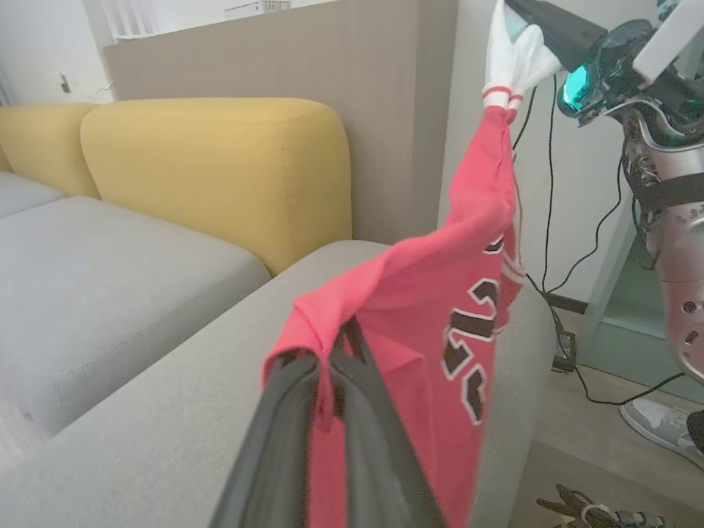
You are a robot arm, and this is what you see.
> I'd like to know the distance between the spot at pixel (162,85) and the spot at pixel (187,80). (Unit: inches)
7.1 inches
> Find the distance between the spot at pixel (354,108) and the spot at pixel (166,408). (Unit: inches)
34.9 inches
> The spot at pixel (187,80) is less than 20 inches from camera, true? (yes/no)
No
> ok so the spot at pixel (354,108) and the spot at pixel (166,408), which one is further away from the camera in this shot
The spot at pixel (354,108)
> Report the depth difference of the spot at pixel (162,85) with respect to the spot at pixel (399,34). (Unit: inches)
22.2 inches
> Check which of the spot at pixel (39,74) and the spot at pixel (365,201) is farther from the camera.
The spot at pixel (39,74)
> Can you measure the spot at pixel (365,201) to the spot at pixel (39,74), in inches?
89.7 inches
